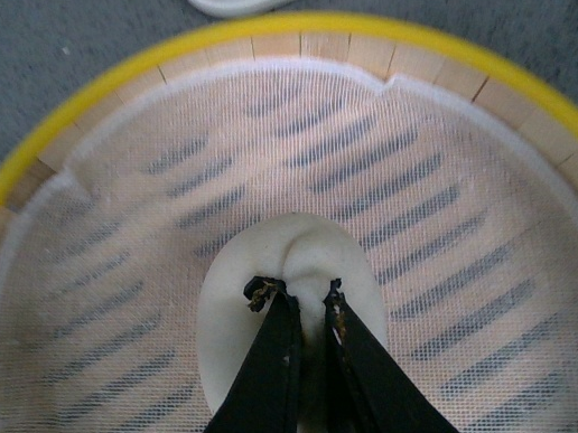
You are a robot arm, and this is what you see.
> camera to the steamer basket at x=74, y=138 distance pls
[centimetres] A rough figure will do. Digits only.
15
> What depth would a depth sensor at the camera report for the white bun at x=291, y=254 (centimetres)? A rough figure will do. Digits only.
10
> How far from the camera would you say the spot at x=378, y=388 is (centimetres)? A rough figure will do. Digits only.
7
